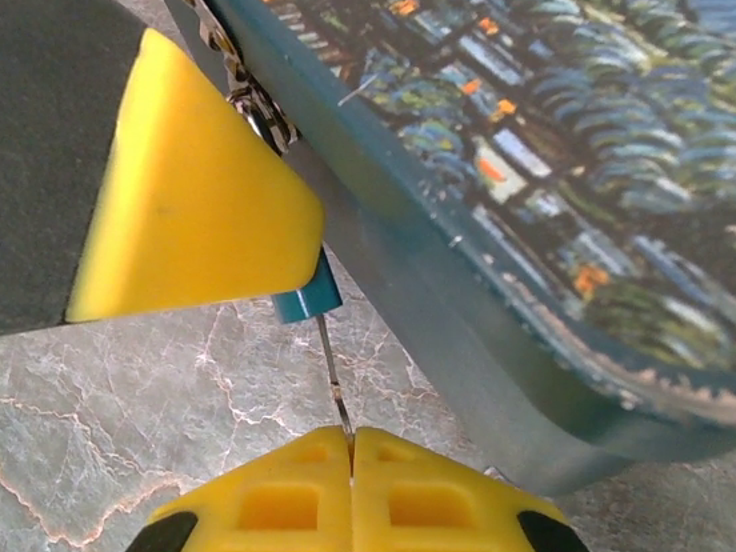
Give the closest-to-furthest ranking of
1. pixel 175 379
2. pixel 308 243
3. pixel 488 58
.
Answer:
1. pixel 488 58
2. pixel 308 243
3. pixel 175 379

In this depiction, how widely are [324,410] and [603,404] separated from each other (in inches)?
5.10

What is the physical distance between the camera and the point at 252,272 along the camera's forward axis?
7.4cm

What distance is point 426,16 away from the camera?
65 millimetres

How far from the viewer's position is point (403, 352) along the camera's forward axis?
0.518 ft

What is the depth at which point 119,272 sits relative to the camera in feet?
0.187

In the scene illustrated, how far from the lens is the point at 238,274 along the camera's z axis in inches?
2.81

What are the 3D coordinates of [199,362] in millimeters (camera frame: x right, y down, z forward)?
(-60, 31, 185)

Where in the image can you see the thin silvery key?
[335,380]

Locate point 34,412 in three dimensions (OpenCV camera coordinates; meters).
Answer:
(-0.136, 0.055, 0.208)

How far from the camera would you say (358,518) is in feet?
0.211

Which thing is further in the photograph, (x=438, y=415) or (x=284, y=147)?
(x=438, y=415)

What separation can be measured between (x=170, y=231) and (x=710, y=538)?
0.436ft

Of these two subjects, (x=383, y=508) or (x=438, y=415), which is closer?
(x=383, y=508)

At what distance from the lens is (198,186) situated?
0.064 m

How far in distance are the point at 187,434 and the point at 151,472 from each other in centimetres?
1.9

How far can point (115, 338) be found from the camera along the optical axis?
203 millimetres

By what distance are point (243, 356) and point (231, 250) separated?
116mm
